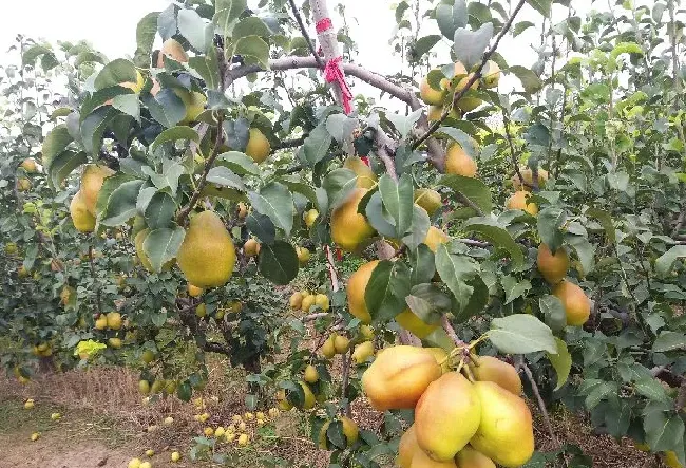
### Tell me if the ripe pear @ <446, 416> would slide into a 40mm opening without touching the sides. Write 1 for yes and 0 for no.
0

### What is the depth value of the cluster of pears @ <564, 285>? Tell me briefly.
Estimated at 1319mm.

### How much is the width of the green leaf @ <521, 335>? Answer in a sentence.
I'd say 45mm.

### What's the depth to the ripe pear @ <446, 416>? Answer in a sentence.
Its depth is about 833mm.

